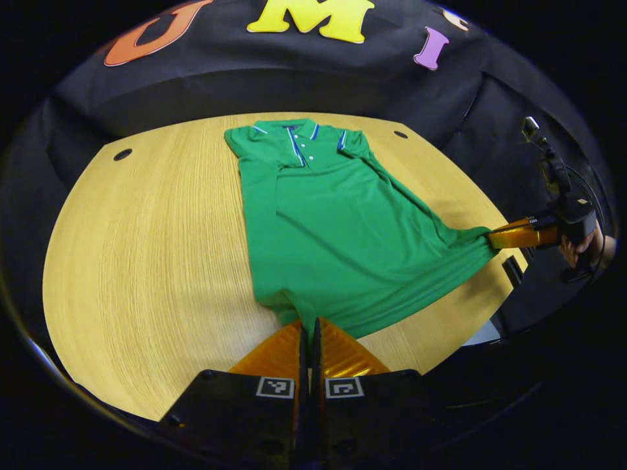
* **green polo shirt visible:** 1
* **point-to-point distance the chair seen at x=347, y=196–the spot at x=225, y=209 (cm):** not in the image
* **measured depth of the light wooden table seen at x=159, y=248 (cm):** 20.5
* **the spot at x=436, y=279 depth value (cm):** 23.1
